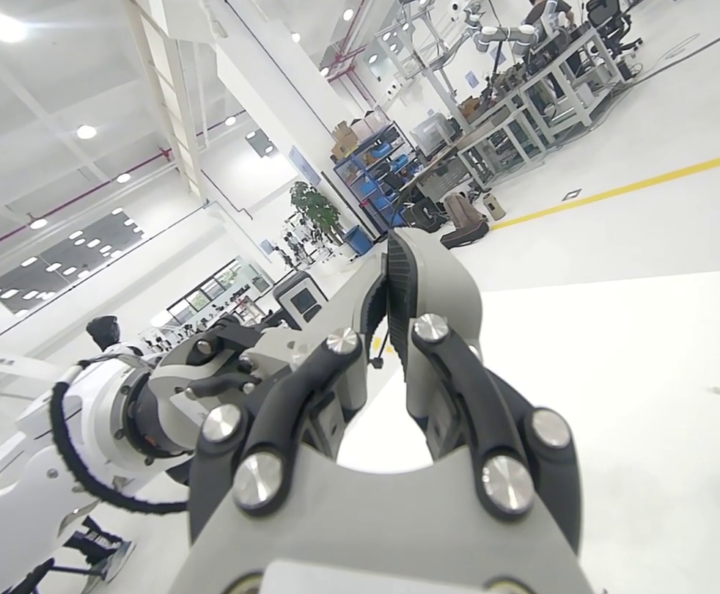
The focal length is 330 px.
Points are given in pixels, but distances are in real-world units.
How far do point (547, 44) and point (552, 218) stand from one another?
2267 millimetres

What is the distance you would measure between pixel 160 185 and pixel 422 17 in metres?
6.24

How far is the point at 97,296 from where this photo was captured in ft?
20.69

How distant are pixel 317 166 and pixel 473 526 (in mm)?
5431

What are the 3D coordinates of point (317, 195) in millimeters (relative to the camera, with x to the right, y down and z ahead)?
(-726, -1802, 5554)

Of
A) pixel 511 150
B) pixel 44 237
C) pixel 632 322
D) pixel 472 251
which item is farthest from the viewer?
pixel 44 237

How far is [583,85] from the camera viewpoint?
297.5 centimetres

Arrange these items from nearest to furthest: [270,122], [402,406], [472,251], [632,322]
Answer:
[632,322] < [402,406] < [472,251] < [270,122]

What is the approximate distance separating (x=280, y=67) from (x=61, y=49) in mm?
2932

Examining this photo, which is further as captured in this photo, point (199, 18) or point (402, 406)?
point (199, 18)

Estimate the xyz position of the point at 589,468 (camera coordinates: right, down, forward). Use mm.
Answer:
(230, 168, 337)

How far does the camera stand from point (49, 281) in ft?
20.60

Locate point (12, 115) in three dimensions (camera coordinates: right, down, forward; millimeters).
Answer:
(-4909, -2616, 4705)

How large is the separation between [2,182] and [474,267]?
7.36m

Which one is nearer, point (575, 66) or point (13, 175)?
point (575, 66)

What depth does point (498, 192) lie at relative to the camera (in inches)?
138.66

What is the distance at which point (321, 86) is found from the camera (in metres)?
4.96

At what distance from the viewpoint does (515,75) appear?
3270mm

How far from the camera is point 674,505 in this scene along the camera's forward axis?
0.27 m

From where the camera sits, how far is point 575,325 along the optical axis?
1.561ft

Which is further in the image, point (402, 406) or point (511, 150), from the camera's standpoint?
point (511, 150)

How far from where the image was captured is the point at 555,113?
323.3 centimetres

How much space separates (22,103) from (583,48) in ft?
24.42
